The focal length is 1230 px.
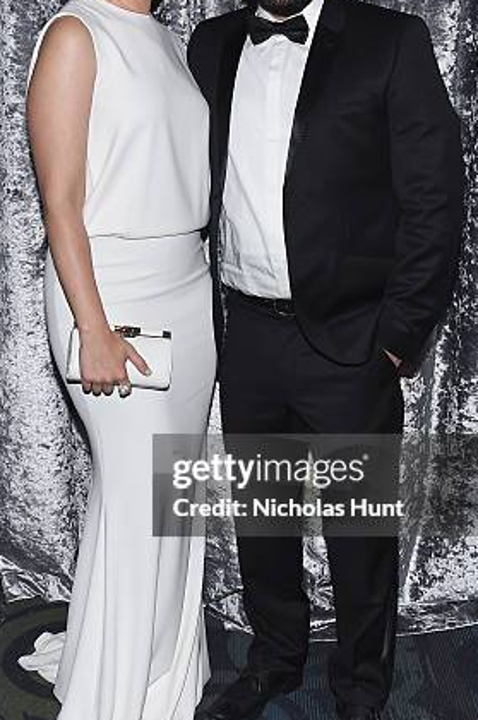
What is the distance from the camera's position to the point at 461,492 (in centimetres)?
345

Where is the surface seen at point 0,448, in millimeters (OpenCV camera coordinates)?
(-668, 247, 3450)

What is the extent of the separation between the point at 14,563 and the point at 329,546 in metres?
1.13

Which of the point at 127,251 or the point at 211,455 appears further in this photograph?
the point at 211,455

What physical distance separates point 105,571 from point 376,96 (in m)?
1.17

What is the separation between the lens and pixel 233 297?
2825 mm

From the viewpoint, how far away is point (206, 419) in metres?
2.85

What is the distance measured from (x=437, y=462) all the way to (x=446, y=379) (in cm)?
24

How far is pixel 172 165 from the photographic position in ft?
8.43

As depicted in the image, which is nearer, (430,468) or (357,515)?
(357,515)

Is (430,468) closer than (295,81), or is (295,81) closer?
(295,81)

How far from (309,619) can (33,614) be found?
0.84 meters

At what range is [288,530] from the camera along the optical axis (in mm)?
2979

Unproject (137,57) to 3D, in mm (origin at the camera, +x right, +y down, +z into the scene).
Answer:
(-210, -628, 2525)

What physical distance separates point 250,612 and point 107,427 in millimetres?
710

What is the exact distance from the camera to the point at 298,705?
2.98 m

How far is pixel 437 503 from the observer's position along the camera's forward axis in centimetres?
346

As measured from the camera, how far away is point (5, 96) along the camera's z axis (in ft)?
10.3

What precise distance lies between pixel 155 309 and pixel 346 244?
44 centimetres

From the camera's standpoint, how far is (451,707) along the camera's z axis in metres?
2.97

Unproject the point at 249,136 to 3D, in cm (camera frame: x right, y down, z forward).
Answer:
(2, -49, 266)
